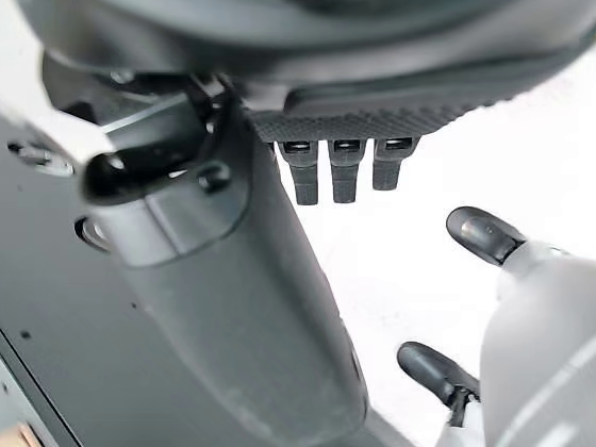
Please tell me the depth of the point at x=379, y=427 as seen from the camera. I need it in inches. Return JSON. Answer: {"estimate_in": 23.7}
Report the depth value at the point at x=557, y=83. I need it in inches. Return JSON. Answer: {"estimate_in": 19.6}
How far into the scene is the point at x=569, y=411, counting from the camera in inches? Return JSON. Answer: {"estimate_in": 4.3}
